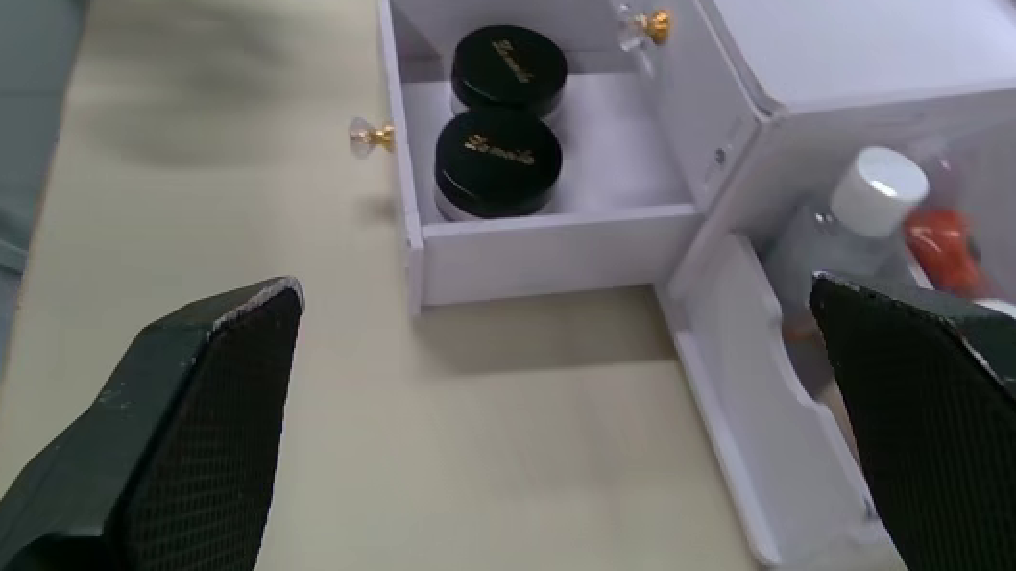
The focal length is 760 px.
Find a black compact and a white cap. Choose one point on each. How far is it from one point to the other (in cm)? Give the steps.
Black compact: pixel (496, 154), depth ≈ 31.8 cm
White cap: pixel (884, 183), depth ≈ 23.4 cm
Gap across the image ≈ 12.1 cm
Depth gap = 31.8 - 23.4 = 8.4 cm
Straight-line distance = √(gap across the image² + depth gap²) = √(12.1² + 8.4²) = 14.7 cm
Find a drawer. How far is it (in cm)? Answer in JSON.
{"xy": [615, 227], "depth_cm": 28.5}
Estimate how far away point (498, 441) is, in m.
0.286
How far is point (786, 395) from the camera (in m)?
0.250
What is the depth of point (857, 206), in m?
0.240
